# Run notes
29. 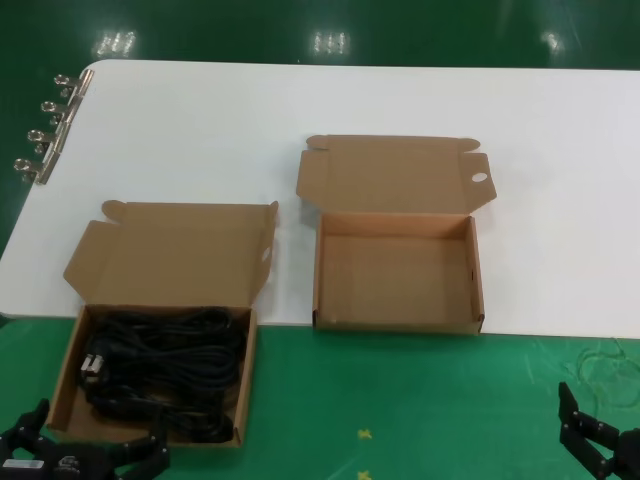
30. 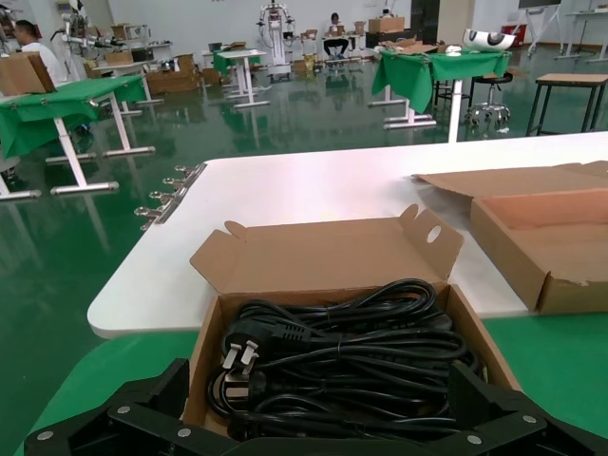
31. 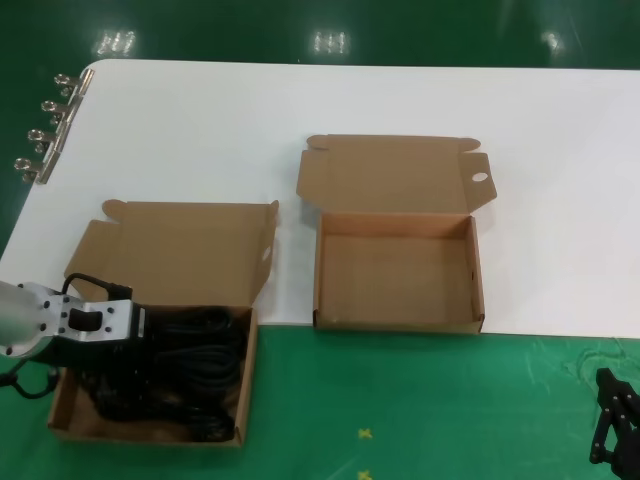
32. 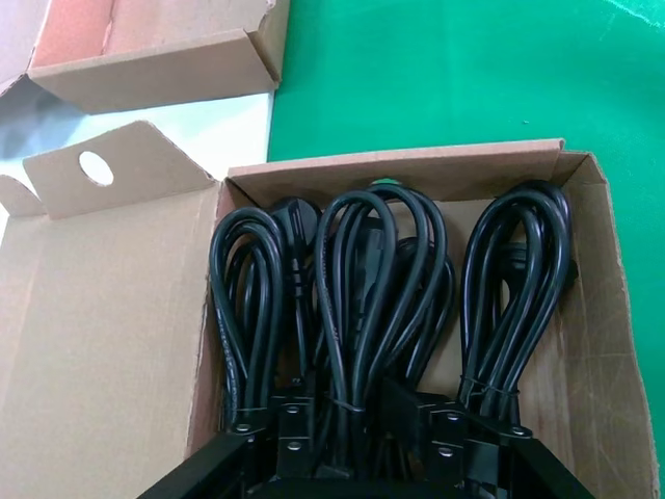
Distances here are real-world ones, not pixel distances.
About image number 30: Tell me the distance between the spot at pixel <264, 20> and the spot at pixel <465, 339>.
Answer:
A string stretched from the spot at pixel <264, 20> to the spot at pixel <465, 339> would measure 6252 mm.
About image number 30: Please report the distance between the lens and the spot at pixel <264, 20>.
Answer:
The camera depth at the spot at pixel <264, 20> is 5628 mm.
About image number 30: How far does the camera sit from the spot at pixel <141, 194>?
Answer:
Measured from the camera, the spot at pixel <141, 194> is 2583 mm away.
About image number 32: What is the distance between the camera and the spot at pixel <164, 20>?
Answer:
From where the picture was taken, the spot at pixel <164, 20> is about 310 mm away.
